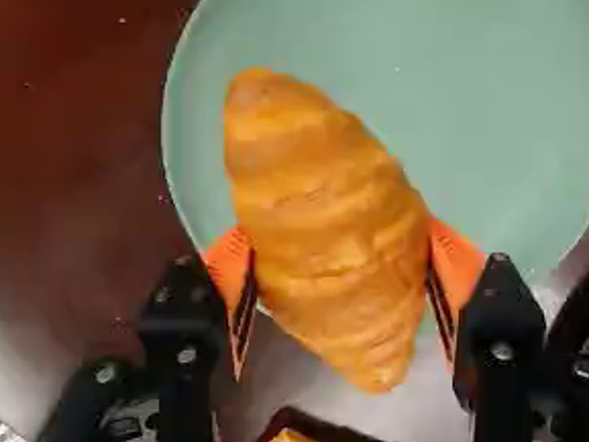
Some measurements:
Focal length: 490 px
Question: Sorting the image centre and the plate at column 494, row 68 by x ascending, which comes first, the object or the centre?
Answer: the centre

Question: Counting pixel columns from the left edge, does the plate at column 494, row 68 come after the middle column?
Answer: yes

